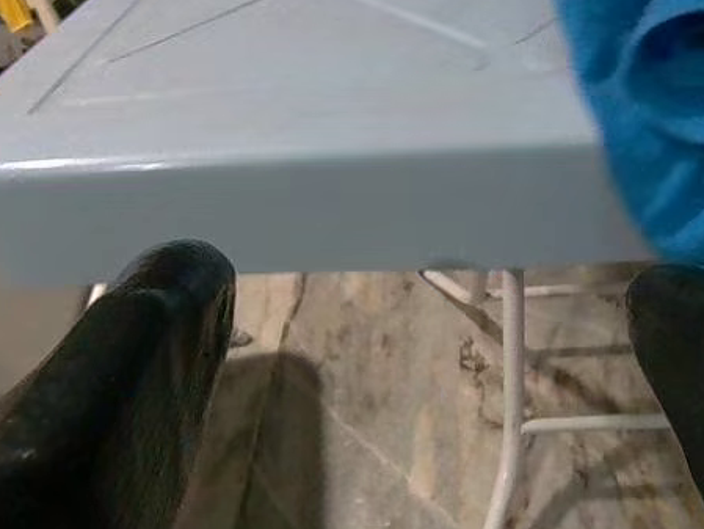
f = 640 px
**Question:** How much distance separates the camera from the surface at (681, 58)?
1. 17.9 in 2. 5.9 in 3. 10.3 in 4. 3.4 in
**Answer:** 2

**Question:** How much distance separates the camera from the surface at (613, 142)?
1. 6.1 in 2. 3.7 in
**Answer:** 1

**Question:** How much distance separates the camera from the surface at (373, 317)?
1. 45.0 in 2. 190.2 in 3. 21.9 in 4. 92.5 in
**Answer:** 1

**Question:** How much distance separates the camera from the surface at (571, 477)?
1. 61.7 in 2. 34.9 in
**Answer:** 2

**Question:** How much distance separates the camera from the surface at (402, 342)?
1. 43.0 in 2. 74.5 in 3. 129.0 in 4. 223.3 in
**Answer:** 1

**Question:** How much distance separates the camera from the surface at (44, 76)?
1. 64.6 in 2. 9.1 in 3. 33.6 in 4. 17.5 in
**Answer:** 2

